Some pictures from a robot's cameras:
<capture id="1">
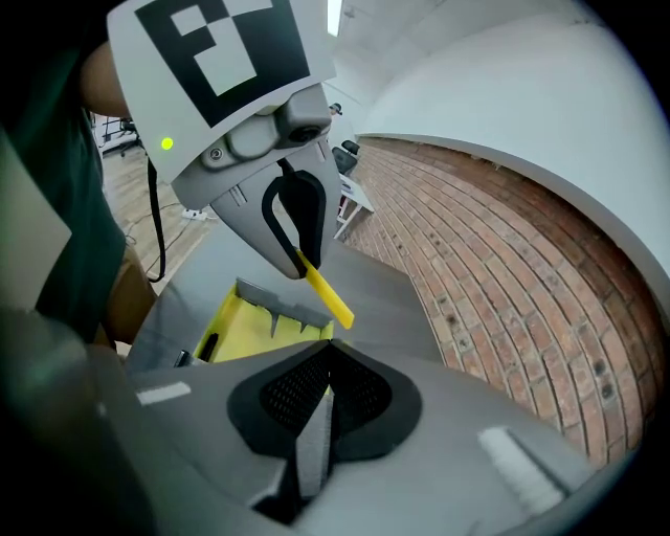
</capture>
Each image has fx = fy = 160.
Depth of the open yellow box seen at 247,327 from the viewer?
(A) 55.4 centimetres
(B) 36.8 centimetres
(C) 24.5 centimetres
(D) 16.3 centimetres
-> (C)
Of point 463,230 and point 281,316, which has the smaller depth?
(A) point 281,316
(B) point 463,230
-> (A)
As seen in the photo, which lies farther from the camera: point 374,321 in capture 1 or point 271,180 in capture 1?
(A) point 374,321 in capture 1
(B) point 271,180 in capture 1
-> (A)
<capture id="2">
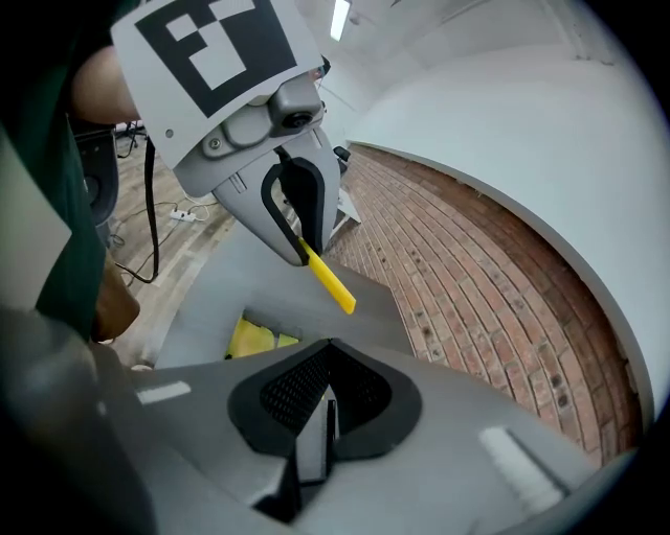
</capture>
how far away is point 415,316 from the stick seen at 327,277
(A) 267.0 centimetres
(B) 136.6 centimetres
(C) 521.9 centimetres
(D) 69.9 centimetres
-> (D)
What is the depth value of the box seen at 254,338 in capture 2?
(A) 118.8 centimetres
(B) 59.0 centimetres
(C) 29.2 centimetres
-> (C)
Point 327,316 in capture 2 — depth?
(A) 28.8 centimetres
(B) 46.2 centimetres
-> (B)
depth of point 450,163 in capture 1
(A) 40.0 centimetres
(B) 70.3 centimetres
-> (B)
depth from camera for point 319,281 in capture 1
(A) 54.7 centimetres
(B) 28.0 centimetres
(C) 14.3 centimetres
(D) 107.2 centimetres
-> (C)
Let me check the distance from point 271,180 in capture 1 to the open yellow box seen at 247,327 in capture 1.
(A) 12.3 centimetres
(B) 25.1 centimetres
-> (B)
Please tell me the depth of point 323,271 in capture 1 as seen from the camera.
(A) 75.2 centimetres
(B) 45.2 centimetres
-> (B)
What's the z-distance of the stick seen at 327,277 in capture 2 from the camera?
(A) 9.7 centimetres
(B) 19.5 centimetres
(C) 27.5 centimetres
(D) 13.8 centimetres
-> (D)
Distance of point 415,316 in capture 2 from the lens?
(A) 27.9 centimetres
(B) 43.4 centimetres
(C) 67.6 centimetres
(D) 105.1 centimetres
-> (C)
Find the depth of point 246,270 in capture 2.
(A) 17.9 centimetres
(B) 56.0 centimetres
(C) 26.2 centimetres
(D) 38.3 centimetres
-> (D)
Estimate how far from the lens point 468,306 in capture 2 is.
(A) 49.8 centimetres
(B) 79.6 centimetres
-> (A)
